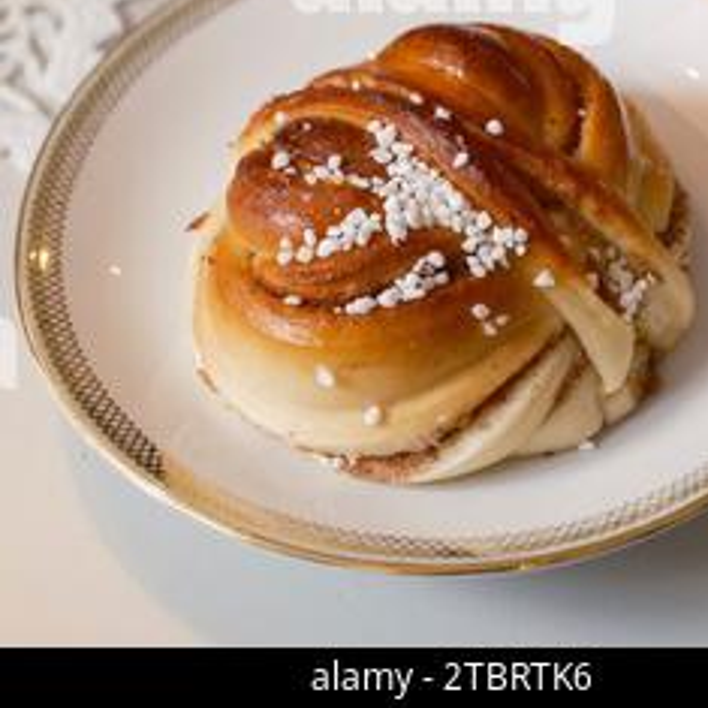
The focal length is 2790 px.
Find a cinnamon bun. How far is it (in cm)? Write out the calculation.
Location: (447, 260)
Edges: (200, 344), (676, 182)
Span in pixels = √((676 - 200)² + (344 - 182)²) = 503 px
Physical span ≈ 10.4 cm
Depth = focal length · physical span / span in pixels = 2790 · 10.4 / 503 = 57.7 cm
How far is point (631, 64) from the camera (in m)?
0.653
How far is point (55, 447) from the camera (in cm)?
61.0
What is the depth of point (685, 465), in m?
0.570
